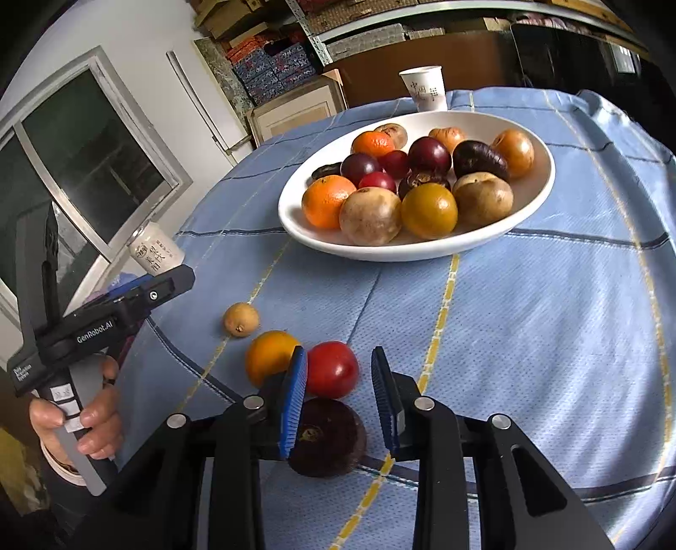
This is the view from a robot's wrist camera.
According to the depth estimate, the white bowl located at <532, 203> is 4.6 inches from the camera.
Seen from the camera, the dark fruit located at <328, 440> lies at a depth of 4.1 inches.
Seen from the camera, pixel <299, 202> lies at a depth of 9.5 inches.
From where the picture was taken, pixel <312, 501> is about 4.0 inches away.
